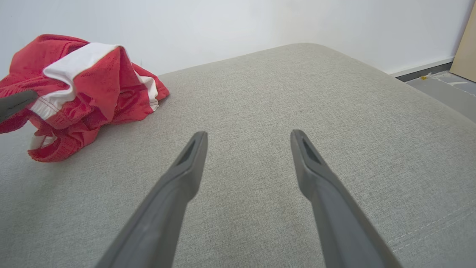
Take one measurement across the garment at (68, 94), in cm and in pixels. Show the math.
Real span ≈ 13.8 cm
Opposite edges: (38, 37), (92, 141)
Span in the image = √((92 - 38)² + (141 - 37)²) = 117 px
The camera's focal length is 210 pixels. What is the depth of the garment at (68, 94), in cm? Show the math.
Distance from the camera = focal length × real span / span in the image = 210 × 13.8 / 117 = 24.8 cm
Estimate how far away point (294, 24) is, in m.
0.659
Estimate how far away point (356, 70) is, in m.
0.360
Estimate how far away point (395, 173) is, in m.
0.202
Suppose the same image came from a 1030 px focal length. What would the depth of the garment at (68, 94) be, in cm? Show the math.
Distance from the camera = focal length × real span / span in the image = 1030 × 13.8 / 117 = 121.5 cm
